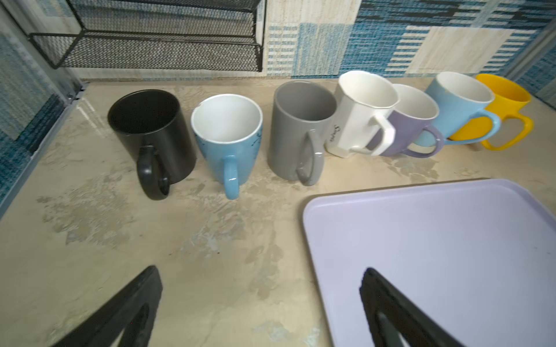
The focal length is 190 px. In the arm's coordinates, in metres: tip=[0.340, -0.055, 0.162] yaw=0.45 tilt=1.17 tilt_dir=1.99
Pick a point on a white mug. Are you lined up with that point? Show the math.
White mug: at (375, 99)
Spot straight below the gripper: (256, 314)
Error right in the image ≈ 0.174 m
Error up in the image ≈ 0.243 m
Image right, in the arm's axes = (cos(yaw), sin(yaw)) = (cos(0.45), sin(0.45)) = (0.900, 0.435)
Image up, in the arm's axes = (-sin(yaw), cos(yaw)) = (-0.435, 0.900)
Move = error right × image right + error up × image up = 0.174 × (0.900, 0.435) + 0.243 × (-0.435, 0.900) = (0.051, 0.294) m
Target = tip + move = (0.340, -0.055) + (0.051, 0.294) = (0.391, 0.239) m
Length of the move = √(0.051² + 0.294²) = 0.298 m
Lined up (within 0.02 m)? 0.298 ≥ 0.02, so no
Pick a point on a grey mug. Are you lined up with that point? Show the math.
Grey mug: at (304, 110)
Spot straight below the gripper: (256, 314)
Error right in the image ≈ 0.061 m
Error up in the image ≈ 0.219 m
Image right, in the arm's axes = (cos(yaw), sin(yaw)) = (cos(0.45), sin(0.45)) = (0.900, 0.435)
Image up, in the arm's axes = (-sin(yaw), cos(yaw)) = (-0.435, 0.900)
Move = error right × image right + error up × image up = 0.061 × (0.900, 0.435) + 0.219 × (-0.435, 0.900) = (-0.040, 0.224) m
Target = tip + move = (0.340, -0.055) + (-0.040, 0.224) = (0.300, 0.169) m
Length of the move = √((-0.040)² + 0.224²) = 0.228 m
Lined up (within 0.02 m)? 0.228 ≥ 0.02, so no
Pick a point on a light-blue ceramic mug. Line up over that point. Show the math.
Light-blue ceramic mug: at (226, 117)
Spot straight below the gripper: (256, 314)
Error right in the image ≈ -0.047 m
Error up in the image ≈ 0.198 m
Image right, in the arm's axes = (cos(yaw), sin(yaw)) = (cos(0.45), sin(0.45)) = (0.900, 0.435)
Image up, in the arm's axes = (-sin(yaw), cos(yaw)) = (-0.435, 0.900)
Move = error right × image right + error up × image up = -0.047 × (0.900, 0.435) + 0.198 × (-0.435, 0.900) = (-0.128, 0.158) m
Target = tip + move = (0.340, -0.055) + (-0.128, 0.158) = (0.212, 0.103) m
Length of the move = √((-0.128)² + 0.158²) = 0.203 m
Lined up before moving (within 0.02 m)? 0.203 ≥ 0.02, so no
